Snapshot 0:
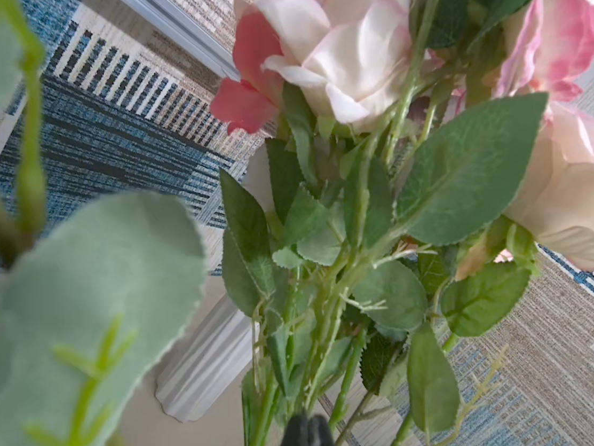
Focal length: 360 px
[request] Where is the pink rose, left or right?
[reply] right
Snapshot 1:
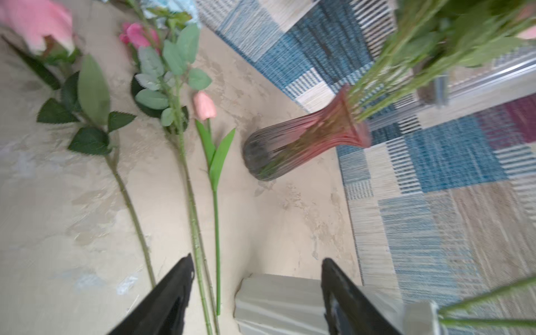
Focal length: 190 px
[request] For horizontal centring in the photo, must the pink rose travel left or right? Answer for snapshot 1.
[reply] right
